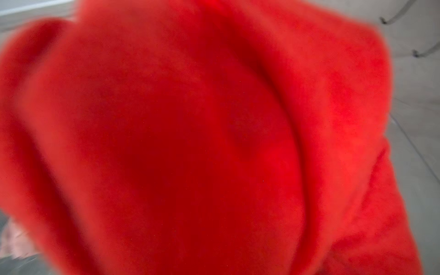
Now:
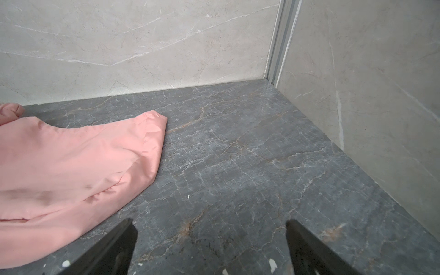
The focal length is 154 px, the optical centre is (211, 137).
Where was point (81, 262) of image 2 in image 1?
on the gripper
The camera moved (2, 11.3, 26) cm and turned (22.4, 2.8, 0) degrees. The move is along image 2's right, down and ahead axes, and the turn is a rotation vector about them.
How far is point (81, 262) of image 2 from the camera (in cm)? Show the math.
Same point in image 1: it moves with the camera, so can't triangulate
Depth ≈ 6.2 cm
